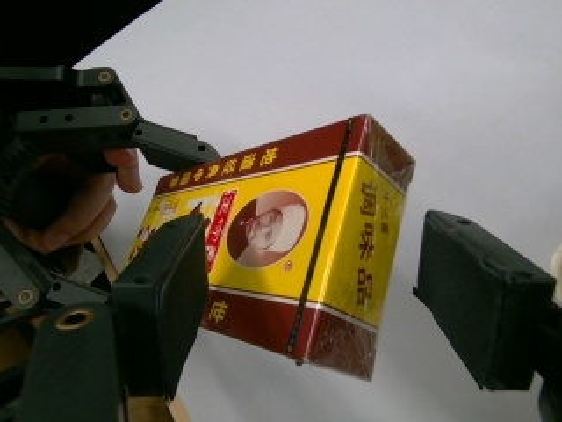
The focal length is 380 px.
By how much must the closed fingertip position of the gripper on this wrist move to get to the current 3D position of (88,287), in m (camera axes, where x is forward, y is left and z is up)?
(0.027, 0.080, -0.019)

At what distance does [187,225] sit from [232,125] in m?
0.243

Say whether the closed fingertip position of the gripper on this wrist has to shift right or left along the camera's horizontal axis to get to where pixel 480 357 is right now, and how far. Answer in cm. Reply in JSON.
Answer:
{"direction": "right", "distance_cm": 3.0}

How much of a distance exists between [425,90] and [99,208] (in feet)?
0.748

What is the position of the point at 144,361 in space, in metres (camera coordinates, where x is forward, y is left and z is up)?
(0.068, 0.024, -0.027)

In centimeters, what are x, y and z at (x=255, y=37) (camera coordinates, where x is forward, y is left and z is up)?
(37.9, 2.5, 17.2)

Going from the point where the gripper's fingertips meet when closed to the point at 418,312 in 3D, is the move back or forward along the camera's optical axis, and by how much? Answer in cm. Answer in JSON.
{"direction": "forward", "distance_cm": 8.2}

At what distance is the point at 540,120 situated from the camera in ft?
0.745

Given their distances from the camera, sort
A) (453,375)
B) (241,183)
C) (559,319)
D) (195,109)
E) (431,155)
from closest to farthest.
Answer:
1. (559,319)
2. (241,183)
3. (453,375)
4. (431,155)
5. (195,109)

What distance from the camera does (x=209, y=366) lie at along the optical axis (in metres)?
0.217

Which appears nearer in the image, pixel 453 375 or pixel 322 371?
pixel 453 375

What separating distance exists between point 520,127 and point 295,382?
0.651 feet

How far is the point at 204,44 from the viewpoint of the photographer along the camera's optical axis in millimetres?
404

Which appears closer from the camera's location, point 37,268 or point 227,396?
point 37,268

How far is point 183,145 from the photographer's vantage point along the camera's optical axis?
15.8 cm

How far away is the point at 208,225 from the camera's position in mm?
140

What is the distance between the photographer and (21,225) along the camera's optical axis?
0.186 m

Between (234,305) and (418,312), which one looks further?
(418,312)

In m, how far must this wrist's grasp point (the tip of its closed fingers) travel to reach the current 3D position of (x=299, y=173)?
0.022

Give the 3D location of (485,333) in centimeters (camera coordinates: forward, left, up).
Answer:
(7.3, -3.9, -2.3)

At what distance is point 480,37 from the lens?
279 millimetres

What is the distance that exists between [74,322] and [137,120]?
11.0cm

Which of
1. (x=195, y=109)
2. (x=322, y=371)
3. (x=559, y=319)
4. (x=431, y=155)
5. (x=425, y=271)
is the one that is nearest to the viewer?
(x=559, y=319)

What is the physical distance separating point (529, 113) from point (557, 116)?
1.5cm

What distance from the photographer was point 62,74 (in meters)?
0.153

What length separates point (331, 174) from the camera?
109 millimetres

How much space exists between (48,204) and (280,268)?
149mm
